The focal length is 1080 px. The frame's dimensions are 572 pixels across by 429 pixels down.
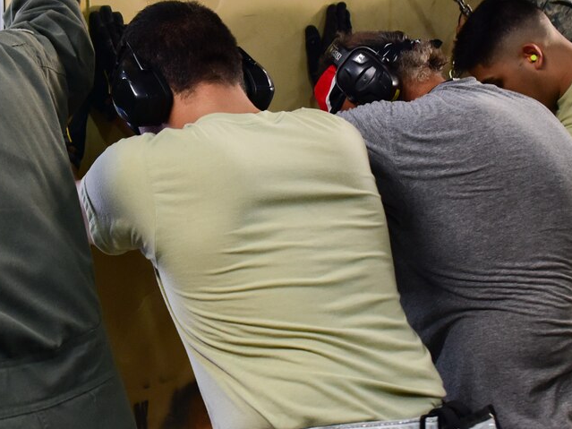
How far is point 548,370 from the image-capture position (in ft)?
7.80

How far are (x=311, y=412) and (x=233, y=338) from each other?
0.21 meters

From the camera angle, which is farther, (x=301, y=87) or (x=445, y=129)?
(x=301, y=87)

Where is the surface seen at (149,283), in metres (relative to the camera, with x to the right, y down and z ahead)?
(-0.37, 0.19, 2.94)

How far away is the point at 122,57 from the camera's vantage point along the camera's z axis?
2.40 metres

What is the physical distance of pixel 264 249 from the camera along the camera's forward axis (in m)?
2.06

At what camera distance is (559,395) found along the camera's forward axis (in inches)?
95.0

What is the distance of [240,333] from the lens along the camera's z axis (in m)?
2.07

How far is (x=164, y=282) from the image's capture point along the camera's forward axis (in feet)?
7.22

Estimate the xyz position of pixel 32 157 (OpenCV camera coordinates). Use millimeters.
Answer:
(-485, -110, 2062)

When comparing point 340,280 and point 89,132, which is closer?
point 340,280

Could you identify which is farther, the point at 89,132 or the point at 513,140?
the point at 89,132

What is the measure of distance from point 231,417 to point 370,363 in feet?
0.94

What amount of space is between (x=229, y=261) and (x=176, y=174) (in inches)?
7.7

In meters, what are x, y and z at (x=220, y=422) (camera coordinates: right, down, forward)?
(-0.13, 0.41, 2.13)

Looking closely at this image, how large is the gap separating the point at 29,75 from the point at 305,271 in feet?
2.32

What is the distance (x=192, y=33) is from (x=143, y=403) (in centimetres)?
112

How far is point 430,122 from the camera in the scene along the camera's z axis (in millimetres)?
2349

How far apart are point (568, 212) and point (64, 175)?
3.56ft

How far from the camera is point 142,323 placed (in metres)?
2.94

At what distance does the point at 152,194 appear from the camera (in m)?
2.09
